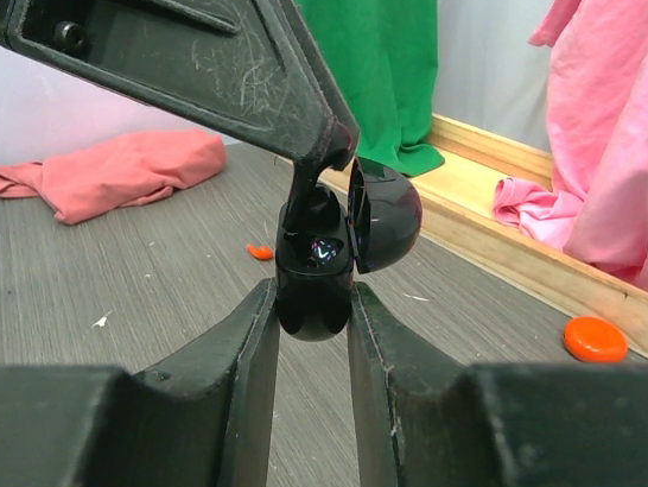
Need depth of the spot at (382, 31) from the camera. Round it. Estimated at 64 cm.
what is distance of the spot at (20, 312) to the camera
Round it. I'd say 42 cm.
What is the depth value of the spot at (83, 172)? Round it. Roughly 59 cm from the viewpoint.
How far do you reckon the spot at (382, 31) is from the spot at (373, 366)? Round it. Approximately 64 cm.
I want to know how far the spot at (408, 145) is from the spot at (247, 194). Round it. Roughly 27 cm.
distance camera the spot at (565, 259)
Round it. About 43 cm.
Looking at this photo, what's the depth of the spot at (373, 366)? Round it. 8 cm or so.
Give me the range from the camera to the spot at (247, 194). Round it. Roughly 61 cm.
